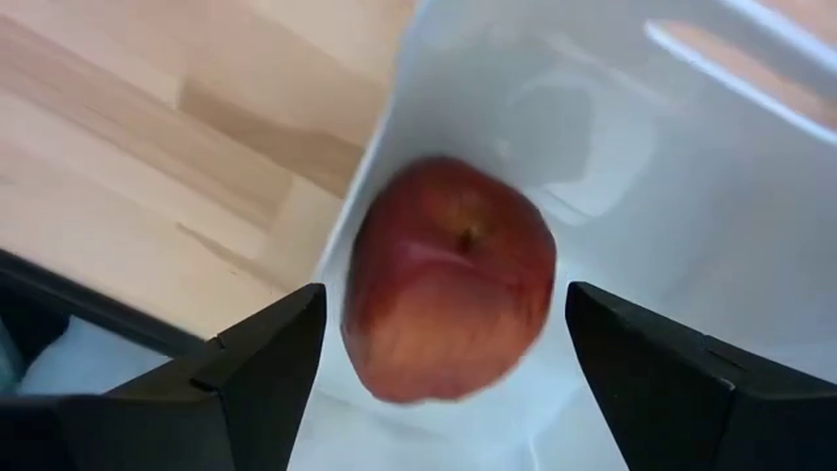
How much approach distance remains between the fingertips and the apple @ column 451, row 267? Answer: about 1.0 cm
